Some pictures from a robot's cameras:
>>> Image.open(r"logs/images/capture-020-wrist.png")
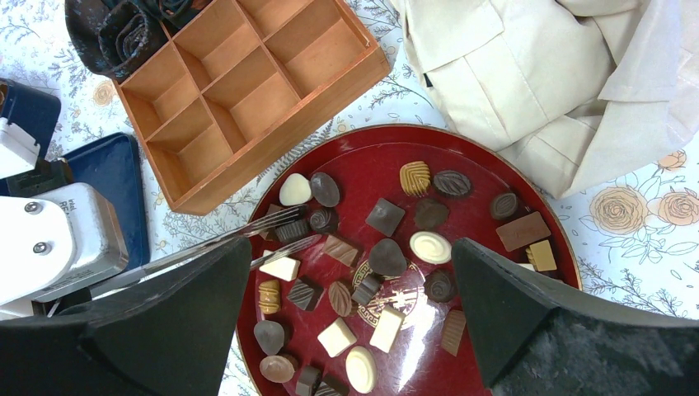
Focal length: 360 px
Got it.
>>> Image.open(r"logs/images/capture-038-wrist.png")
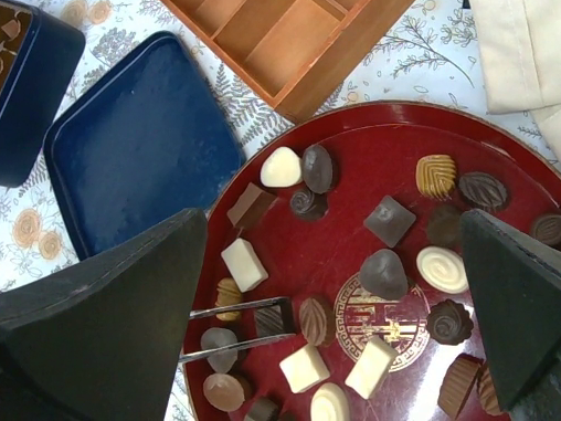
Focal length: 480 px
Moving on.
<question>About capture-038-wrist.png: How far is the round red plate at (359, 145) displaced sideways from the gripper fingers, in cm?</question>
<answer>right: 1.9cm</answer>
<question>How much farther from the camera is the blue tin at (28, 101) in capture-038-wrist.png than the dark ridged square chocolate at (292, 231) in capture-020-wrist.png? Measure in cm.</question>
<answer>12.9cm</answer>
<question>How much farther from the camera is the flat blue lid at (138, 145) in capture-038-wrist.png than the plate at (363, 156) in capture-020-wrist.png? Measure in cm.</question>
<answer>10.1cm</answer>
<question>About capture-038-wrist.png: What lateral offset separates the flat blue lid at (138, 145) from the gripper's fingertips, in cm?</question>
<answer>left: 18.4cm</answer>
